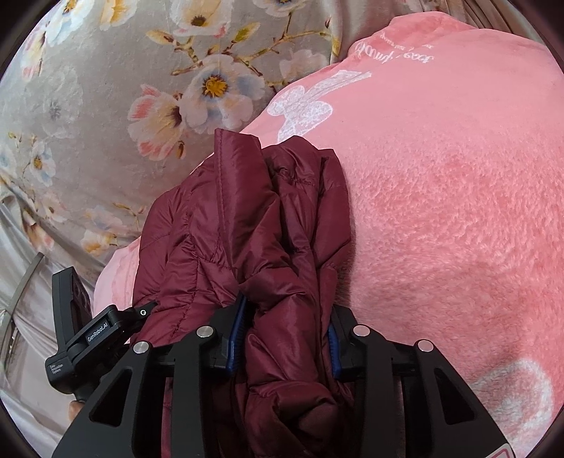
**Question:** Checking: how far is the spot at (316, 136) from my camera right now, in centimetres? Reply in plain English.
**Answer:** Looking through the camera, the spot at (316, 136) is about 26.6 cm away.

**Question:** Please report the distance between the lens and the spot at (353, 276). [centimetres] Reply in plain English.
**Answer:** The distance between the lens and the spot at (353, 276) is 12.5 cm.

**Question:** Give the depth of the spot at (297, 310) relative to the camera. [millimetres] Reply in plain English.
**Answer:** Seen from the camera, the spot at (297, 310) lies at a depth of 89 mm.

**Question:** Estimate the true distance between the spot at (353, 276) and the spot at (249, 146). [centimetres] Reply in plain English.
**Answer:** Going straight from the spot at (353, 276) to the spot at (249, 146) covers 10.4 cm.

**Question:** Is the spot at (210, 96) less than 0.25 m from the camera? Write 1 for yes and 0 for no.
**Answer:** 0

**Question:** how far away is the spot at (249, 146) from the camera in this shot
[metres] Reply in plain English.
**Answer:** The spot at (249, 146) lies at roughly 0.131 m from the camera.

